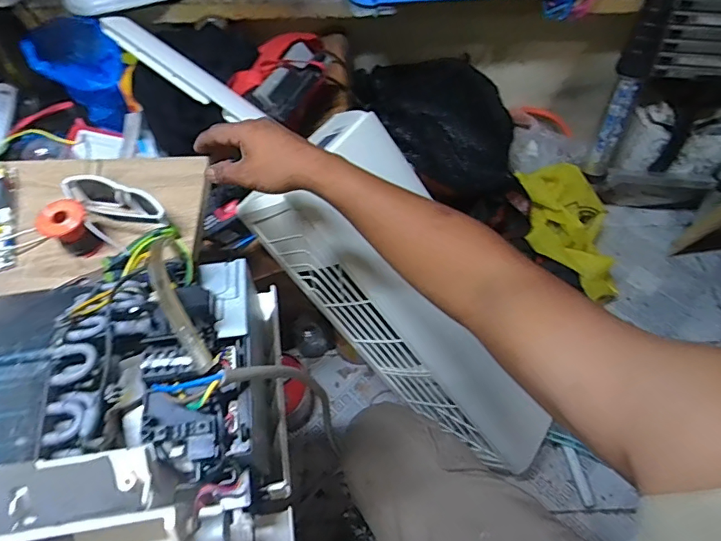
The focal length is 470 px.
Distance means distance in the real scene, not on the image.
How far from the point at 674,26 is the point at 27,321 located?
4.487ft

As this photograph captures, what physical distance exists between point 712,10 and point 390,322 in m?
1.007

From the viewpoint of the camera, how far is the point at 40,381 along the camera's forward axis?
0.343 meters

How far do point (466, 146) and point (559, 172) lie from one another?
0.331 meters

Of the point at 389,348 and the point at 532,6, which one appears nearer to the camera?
the point at 389,348

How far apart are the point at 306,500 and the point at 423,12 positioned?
4.030 ft

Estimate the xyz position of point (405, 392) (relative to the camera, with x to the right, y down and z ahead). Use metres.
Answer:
(0.096, 0.261, 1.013)

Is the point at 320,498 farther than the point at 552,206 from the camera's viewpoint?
No

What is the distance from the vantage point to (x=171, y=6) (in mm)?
1097

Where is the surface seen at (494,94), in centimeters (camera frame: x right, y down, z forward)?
(36.6, -47.9, 128.8)

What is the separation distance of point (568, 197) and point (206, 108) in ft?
3.080

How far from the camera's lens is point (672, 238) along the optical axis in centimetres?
143.3

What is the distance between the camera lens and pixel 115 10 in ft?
3.536

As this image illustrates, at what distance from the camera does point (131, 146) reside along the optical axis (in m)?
0.901

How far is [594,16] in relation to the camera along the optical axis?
1119 millimetres

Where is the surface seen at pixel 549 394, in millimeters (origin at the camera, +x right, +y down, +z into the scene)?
(138, 91, 347)

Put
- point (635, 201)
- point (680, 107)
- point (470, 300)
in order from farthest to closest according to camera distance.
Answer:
1. point (635, 201)
2. point (680, 107)
3. point (470, 300)

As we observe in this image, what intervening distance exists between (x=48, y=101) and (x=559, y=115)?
1370 mm

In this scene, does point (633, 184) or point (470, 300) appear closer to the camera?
point (470, 300)

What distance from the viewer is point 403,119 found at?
3.626 feet

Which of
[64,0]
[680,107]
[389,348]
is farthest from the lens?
[680,107]

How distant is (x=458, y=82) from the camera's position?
4.056ft

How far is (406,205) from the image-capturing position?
0.473 metres
